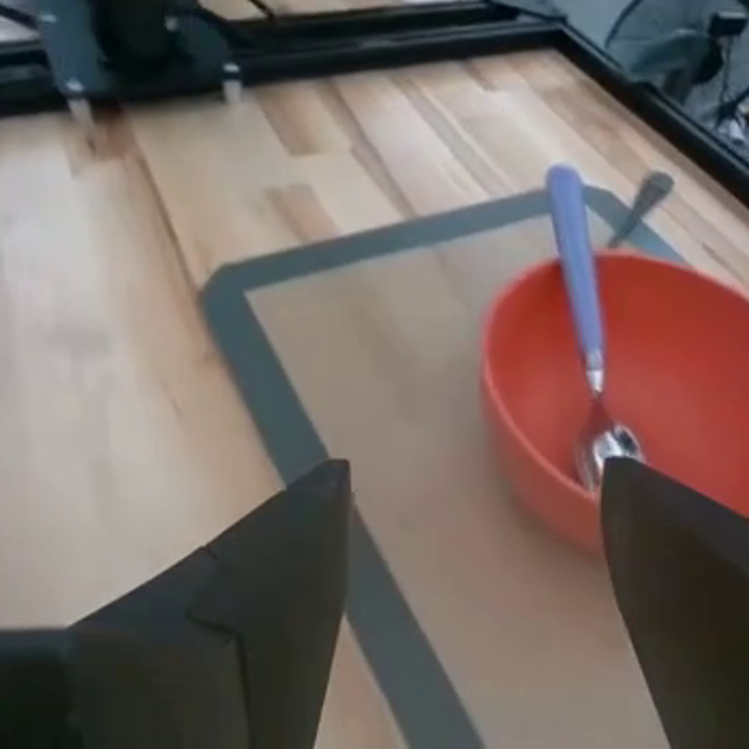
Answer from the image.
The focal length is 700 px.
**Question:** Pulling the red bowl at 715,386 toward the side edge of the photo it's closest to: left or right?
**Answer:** right

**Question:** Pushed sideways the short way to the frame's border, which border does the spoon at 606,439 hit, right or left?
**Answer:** right

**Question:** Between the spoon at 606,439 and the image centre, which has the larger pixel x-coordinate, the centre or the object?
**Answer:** the object

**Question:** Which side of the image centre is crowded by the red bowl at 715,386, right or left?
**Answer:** right

